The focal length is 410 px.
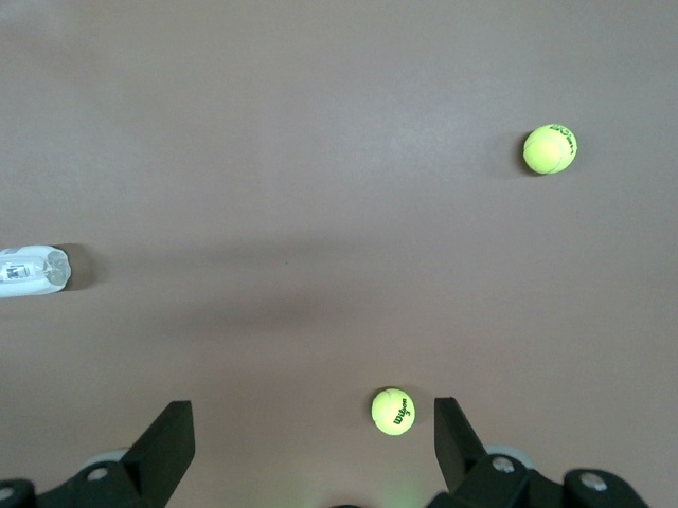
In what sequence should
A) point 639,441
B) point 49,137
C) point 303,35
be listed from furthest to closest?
point 639,441 → point 49,137 → point 303,35

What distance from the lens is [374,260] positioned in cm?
63.9

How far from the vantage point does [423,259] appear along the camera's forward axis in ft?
2.089

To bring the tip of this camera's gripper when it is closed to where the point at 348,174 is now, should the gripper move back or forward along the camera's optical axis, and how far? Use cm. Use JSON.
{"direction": "forward", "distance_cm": 45.2}

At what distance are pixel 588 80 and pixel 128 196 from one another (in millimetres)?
704

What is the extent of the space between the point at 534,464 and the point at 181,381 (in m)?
0.617

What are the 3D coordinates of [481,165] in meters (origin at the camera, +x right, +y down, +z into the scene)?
(0.208, -0.134, 0.608)

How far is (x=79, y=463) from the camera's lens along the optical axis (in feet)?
2.368

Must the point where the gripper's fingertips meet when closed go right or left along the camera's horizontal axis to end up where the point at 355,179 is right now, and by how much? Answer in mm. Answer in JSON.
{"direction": "right", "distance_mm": 31}

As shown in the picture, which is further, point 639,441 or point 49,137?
point 639,441

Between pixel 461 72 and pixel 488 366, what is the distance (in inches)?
17.98

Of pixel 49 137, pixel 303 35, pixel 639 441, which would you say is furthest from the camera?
pixel 639 441

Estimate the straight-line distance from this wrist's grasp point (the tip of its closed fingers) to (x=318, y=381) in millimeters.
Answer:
538

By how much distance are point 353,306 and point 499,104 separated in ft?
1.222

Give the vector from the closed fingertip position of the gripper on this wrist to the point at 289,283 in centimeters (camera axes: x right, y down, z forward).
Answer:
(-7.1, -1.6, 48.6)

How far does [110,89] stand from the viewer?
23.75 inches

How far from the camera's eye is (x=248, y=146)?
613 mm

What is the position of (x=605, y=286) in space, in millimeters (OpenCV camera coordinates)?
(412, 48, 635)

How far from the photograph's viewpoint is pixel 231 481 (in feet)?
2.360

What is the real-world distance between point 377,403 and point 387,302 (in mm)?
162

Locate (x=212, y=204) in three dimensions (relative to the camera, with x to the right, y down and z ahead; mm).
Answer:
(-199, -78, 631)

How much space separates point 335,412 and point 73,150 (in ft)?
1.926

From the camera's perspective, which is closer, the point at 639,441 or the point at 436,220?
the point at 436,220

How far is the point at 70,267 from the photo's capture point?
65.5cm

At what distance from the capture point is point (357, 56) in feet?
1.919

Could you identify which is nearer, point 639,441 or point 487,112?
point 487,112

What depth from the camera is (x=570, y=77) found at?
581 mm
